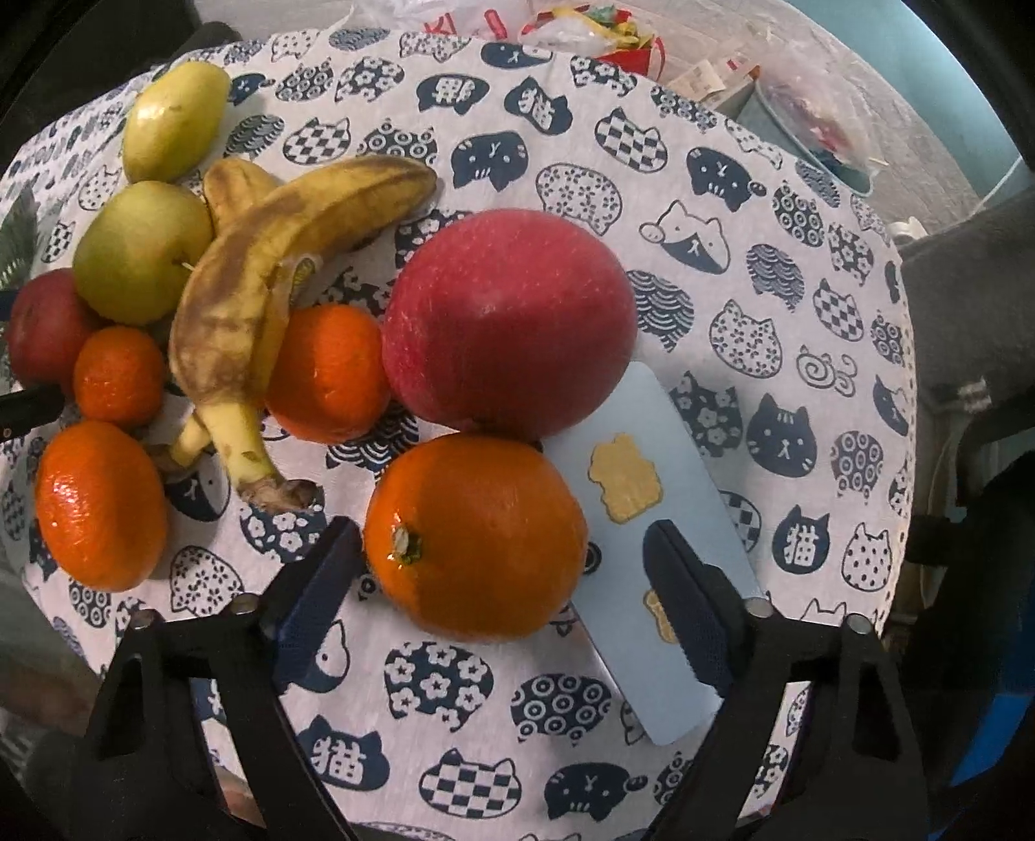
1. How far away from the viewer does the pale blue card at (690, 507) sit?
Around 14.2 cm.
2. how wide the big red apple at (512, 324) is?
It measures about 6.7 cm.
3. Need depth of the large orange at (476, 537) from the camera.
Looks like 8.9 cm.
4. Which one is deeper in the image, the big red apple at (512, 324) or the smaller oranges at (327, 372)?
The smaller oranges is the farther one.
